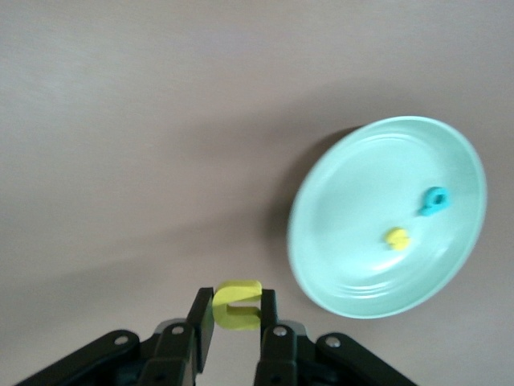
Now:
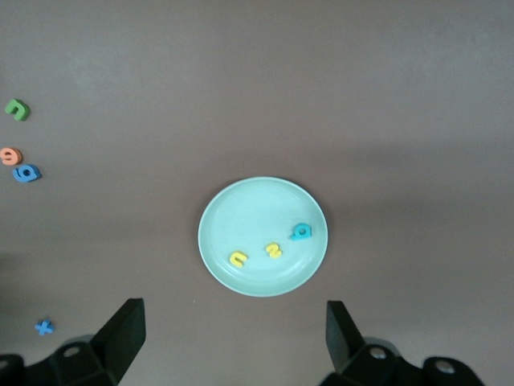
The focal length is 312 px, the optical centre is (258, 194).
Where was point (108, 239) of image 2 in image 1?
[121, 287]
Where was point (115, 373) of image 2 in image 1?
on the gripper
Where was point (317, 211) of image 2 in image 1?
[466, 159]
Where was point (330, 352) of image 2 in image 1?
on the gripper
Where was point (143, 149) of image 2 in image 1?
[160, 110]
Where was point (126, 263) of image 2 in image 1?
[160, 319]
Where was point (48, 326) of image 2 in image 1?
out of view
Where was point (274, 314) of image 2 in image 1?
[395, 330]
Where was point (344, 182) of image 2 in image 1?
[488, 110]
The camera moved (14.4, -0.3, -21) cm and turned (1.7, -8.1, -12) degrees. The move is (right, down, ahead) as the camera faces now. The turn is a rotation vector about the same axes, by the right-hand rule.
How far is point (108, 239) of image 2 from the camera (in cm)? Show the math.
Match in image 1: (121, 287)
Lens distortion: small
Corrected for the turn = (121, 287) rotated by (-1.7, 8.1, 12) degrees = (154, 267)
Shift in x = 154 − 108 = 46 px
Pixels from centre = 154 − 258 = -104 px
Depth = (focal length × move right − pixels from centre × move ahead) / shift = (312 × 14.4 − (-104) × (-21)) / 46 = (4492.8 − 2184) / 46 = 2308.8 / 46 = 50.2 cm
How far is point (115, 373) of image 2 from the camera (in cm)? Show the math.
Match in image 1: it moves with the camera, so can't triangulate
Depth ≈ 12.0 cm
